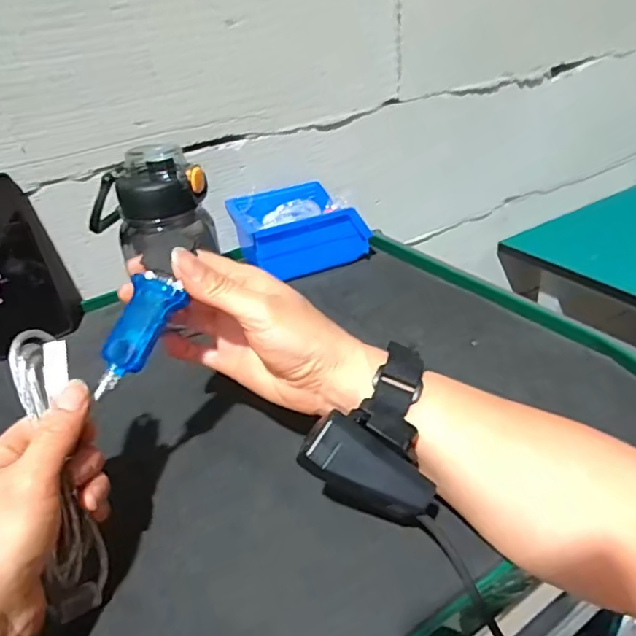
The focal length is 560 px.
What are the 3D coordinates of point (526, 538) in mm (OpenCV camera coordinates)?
(110, 116, 292)

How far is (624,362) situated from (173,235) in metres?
0.400

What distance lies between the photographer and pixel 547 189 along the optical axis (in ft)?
3.239

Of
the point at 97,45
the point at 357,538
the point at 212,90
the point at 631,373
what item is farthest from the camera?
the point at 212,90

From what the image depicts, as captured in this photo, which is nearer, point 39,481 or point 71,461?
point 39,481

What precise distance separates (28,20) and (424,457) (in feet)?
1.584

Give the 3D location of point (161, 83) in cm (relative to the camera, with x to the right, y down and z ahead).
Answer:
(-15.6, -23.5, 55.6)

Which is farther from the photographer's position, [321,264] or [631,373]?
[321,264]

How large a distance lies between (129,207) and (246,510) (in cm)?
27.8

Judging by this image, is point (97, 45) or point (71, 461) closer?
point (71, 461)

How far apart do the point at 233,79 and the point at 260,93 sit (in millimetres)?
34

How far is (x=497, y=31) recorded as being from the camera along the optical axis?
81.3 cm

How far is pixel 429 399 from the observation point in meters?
0.318

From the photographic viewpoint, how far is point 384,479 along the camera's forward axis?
0.287 m

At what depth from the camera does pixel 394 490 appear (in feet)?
0.942

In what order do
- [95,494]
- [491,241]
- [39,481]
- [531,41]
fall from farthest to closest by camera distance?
[491,241], [531,41], [95,494], [39,481]

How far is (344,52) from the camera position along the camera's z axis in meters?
0.660

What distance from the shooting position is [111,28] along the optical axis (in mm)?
514

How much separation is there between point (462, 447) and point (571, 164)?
33.82 inches

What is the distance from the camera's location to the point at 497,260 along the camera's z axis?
0.982 m

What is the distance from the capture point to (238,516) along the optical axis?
0.355 m

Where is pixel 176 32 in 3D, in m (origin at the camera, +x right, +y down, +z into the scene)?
(-0.138, -0.279, 0.544)

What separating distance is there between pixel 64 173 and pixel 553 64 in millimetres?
749
